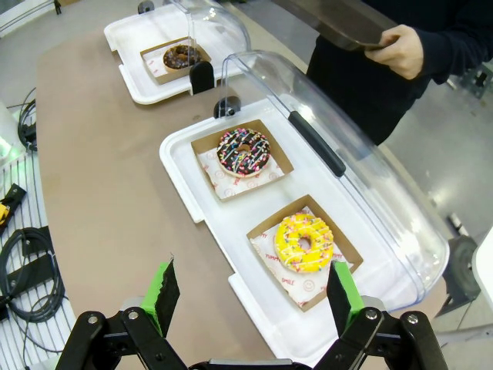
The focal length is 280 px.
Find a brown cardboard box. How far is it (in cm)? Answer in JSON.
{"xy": [348, 250], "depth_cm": 41.7}
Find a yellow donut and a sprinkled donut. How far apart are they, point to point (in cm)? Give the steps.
Yellow donut: at (298, 227), depth ≈ 41.9 cm
Sprinkled donut: at (243, 149), depth ≈ 48.0 cm
Gap in the image plane ≈ 15.1 cm
Depth gap = 48.0 − 41.9 = 6.1 cm
Total distance = √(gap in the image plane² + depth gap²) = √(15.1² + 6.1²) = 16.3 cm
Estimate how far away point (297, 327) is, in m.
0.38
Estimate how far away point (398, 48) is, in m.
0.31
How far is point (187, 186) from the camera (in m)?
0.45
